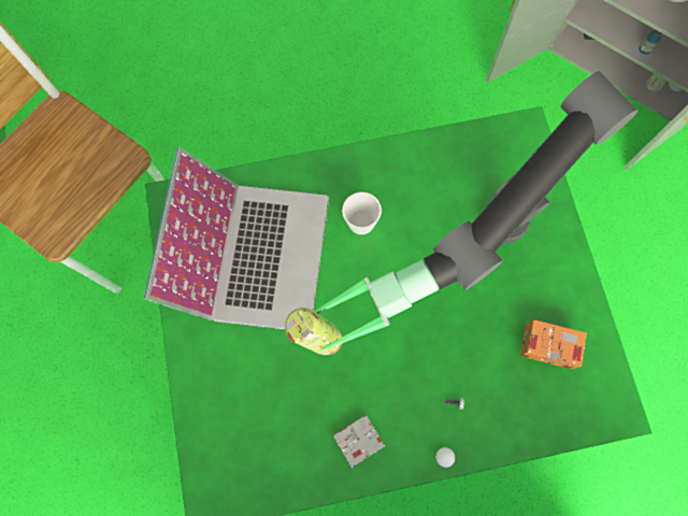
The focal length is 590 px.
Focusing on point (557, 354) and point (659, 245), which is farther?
point (659, 245)

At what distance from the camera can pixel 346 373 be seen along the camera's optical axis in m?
1.355

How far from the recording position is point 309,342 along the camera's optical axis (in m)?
1.015

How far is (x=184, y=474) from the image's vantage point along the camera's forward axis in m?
1.301

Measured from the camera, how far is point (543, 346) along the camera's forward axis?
1300 millimetres

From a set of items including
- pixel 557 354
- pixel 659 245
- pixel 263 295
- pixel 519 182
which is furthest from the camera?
pixel 659 245

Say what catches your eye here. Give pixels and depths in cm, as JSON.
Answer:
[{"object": "cup", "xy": [361, 212], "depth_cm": 145.8}, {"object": "box", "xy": [553, 344], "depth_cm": 130.1}, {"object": "ball", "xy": [445, 457], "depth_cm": 126.3}]

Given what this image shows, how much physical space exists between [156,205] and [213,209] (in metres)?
0.183

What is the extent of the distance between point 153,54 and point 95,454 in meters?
1.578

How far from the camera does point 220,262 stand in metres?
1.409

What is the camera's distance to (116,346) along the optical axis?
213.2 cm

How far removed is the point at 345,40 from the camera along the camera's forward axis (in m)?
2.469

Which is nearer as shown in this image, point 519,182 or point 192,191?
point 519,182

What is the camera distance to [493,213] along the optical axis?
3.288 feet

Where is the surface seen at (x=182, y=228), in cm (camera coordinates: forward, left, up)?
(130.1, 35.4, 6.5)

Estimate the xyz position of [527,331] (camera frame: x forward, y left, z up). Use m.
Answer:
(1.348, -0.416, -0.167)

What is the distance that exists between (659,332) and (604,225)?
43.0 cm

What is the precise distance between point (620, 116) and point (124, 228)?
1.832m
